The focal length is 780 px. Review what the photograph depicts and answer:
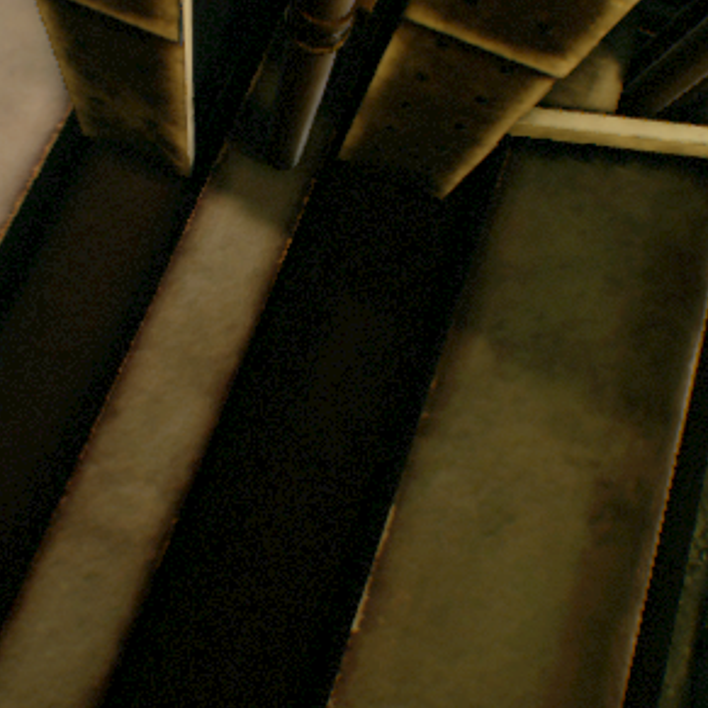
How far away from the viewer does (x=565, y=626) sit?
159 inches

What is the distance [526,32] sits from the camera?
9.15 ft

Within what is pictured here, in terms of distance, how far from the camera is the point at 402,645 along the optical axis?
3.87 metres

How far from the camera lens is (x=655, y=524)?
4.30 meters

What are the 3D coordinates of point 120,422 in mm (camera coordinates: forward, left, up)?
(3715, 1128, -299)

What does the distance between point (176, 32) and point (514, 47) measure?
1.28 metres

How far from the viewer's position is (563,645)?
401 centimetres

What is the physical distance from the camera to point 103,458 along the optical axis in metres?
3.68

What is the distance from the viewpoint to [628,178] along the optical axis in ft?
14.4

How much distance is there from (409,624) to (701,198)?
2.73 meters

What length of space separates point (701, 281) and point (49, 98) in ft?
12.0

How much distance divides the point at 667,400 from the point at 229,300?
7.50ft

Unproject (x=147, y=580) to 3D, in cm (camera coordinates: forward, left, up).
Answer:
(367, 96, -98)

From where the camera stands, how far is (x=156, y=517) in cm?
370

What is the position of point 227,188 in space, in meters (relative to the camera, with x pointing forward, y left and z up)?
(3.95, 0.67, 0.88)

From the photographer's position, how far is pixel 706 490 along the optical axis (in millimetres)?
5205

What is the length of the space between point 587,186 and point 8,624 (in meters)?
3.59

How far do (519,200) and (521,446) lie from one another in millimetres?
1272
